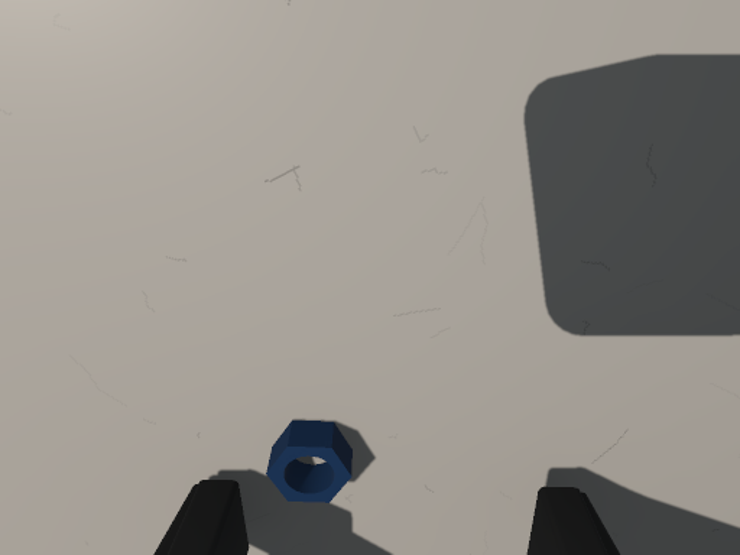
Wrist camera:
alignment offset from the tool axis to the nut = left: 0.014 m / up: 0.009 m
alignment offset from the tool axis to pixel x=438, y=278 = right: 0.007 m / up: 0.047 m
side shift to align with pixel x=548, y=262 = right: 0.024 m
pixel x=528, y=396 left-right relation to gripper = right
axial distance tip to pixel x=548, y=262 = 0.006 m
